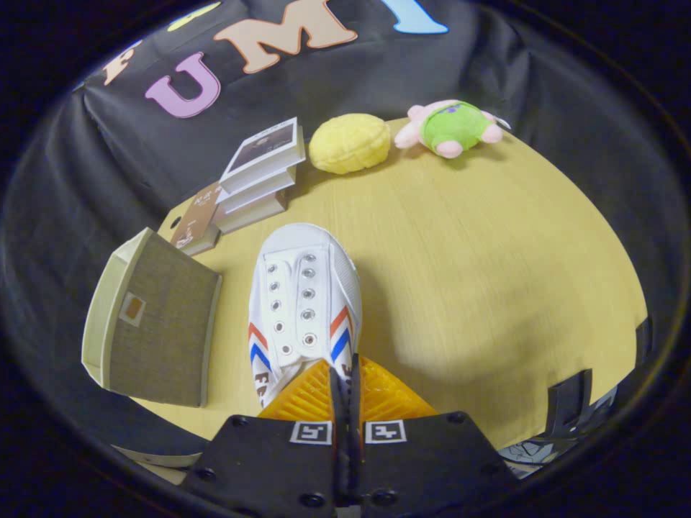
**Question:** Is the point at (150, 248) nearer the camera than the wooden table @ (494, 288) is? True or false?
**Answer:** False

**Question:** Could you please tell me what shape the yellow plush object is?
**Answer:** The yellow plush object is a rounded oval.

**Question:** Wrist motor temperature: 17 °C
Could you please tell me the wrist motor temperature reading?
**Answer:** 17 °C

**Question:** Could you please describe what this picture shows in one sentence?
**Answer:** A gripper with orange fingers is at a white sneaker on a wooden table, with a grey fabric bin, some books, a yellow plush object and a pink and green plush toy around it, and a dark cloth with colorful letters behind.

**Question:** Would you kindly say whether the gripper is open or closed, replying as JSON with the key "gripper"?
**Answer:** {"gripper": "closed"}

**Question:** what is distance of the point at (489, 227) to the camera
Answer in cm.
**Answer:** About 24.4cm

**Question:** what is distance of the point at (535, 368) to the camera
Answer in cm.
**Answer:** About 14.6cm

